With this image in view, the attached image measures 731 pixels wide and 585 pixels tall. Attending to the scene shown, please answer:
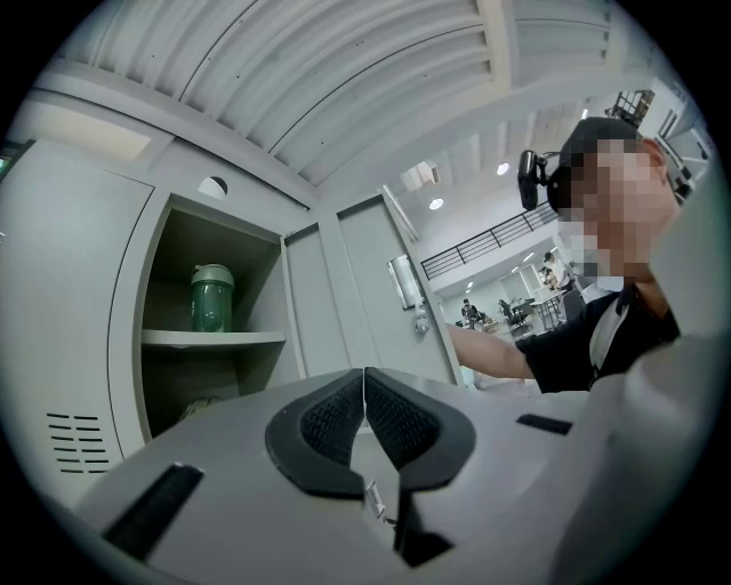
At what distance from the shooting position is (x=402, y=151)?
1.033 meters

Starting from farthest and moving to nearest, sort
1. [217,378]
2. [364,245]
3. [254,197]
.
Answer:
[254,197] → [217,378] → [364,245]

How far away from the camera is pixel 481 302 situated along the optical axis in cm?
603.5

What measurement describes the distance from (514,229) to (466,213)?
76.62 inches

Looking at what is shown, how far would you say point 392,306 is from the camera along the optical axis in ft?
0.975

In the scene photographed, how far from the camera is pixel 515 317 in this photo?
4520mm

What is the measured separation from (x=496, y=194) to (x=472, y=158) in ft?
6.762

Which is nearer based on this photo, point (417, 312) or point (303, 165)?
point (417, 312)

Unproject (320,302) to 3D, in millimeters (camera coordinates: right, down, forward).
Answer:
(-87, 26, 331)

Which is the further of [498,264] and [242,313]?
[498,264]

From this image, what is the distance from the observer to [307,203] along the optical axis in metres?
1.338

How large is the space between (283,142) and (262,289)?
1.204 m

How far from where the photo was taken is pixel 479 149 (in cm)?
356.6

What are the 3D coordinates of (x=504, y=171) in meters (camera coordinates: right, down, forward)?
(4.780, -4.018, 4.276)

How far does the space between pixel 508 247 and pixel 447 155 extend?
4.001 metres

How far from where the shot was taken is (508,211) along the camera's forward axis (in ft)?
16.164

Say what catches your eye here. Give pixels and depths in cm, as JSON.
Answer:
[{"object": "bottle", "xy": [210, 301], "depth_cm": 25.6}, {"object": "door", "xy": [376, 286], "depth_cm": 31.4}]

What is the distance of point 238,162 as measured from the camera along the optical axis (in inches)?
31.37
